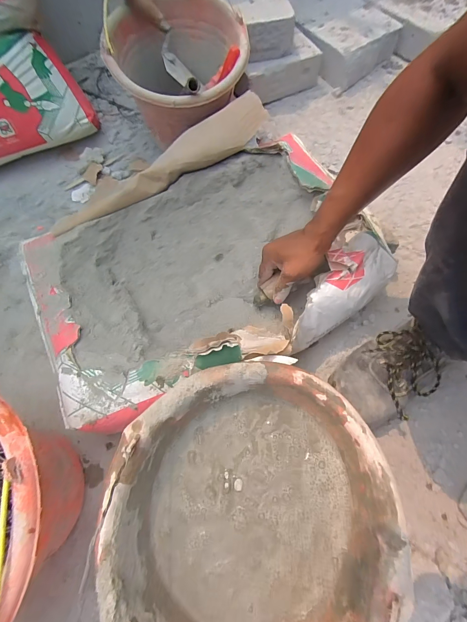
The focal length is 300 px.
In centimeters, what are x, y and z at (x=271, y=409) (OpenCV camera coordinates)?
(4.7, 12.2, 37.1)

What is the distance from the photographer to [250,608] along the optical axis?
305mm

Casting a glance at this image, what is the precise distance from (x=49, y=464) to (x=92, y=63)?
109.3cm

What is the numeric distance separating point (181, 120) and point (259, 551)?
700 millimetres

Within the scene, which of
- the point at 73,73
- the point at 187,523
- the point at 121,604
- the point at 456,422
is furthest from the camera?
the point at 73,73

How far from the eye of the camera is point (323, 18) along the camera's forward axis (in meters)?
0.79

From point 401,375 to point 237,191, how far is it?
42.3 cm

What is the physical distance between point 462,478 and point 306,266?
393 mm

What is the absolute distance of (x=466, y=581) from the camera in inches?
15.62

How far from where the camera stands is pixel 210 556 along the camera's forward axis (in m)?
0.32

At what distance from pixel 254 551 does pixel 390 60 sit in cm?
113.0

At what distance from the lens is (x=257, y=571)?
1.042 feet

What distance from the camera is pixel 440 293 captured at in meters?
0.26

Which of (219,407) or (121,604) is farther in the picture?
(219,407)

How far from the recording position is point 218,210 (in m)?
0.59

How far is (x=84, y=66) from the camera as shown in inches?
35.25

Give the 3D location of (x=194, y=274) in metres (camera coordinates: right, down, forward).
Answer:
(-0.078, -0.073, 0.597)

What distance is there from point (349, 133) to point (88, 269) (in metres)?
0.69

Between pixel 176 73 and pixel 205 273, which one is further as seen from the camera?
pixel 176 73

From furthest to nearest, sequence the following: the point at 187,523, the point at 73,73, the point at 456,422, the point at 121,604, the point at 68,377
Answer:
the point at 73,73
the point at 456,422
the point at 68,377
the point at 187,523
the point at 121,604

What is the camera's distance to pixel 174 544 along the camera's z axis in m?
0.33

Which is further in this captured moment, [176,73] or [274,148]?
[176,73]

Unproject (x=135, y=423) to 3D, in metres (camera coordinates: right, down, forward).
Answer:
(-0.105, 0.120, 0.318)
